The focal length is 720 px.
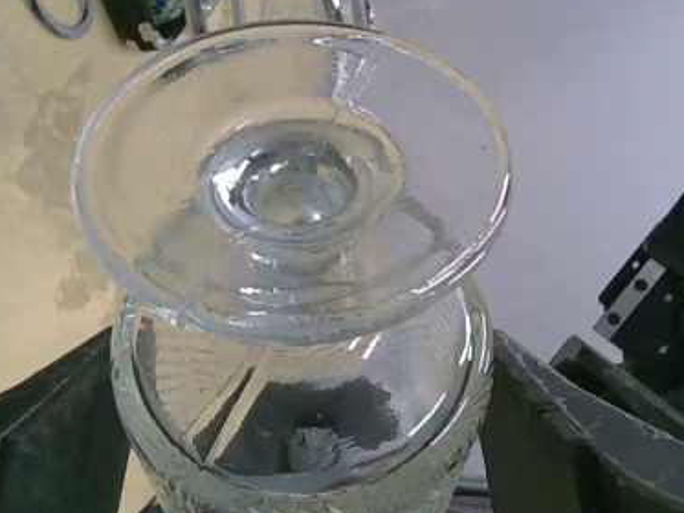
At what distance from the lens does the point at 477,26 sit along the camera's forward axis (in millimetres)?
936

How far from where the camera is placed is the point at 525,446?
100mm

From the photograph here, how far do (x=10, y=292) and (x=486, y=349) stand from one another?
0.373 metres

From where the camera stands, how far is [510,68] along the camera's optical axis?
3.077ft

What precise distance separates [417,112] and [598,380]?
8.43 inches

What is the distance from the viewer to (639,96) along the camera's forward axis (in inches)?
35.47

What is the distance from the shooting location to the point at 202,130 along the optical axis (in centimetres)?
10.4

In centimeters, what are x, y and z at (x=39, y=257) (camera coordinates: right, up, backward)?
(-19.0, 0.0, -44.9)

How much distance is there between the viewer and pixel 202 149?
102mm

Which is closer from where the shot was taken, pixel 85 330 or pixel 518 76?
pixel 85 330

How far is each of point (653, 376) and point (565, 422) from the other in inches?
10.90

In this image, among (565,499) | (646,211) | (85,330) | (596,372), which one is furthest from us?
(646,211)

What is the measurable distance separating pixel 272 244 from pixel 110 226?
0.021 m

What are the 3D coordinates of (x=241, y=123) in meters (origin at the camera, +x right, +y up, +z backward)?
(-0.015, 0.020, -0.105)

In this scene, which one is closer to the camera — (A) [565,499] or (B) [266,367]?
(A) [565,499]

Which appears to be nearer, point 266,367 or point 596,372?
point 266,367

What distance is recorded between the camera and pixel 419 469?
11.5 cm

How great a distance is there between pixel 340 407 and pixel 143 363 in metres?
0.032

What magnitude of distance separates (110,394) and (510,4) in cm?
91.0

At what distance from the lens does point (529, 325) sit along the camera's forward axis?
1025 mm

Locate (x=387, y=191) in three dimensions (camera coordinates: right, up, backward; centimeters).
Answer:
(0.6, 0.9, -10.0)

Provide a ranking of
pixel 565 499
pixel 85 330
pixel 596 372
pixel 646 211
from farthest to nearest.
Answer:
1. pixel 646 211
2. pixel 85 330
3. pixel 596 372
4. pixel 565 499

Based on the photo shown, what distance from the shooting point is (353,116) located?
0.107 metres
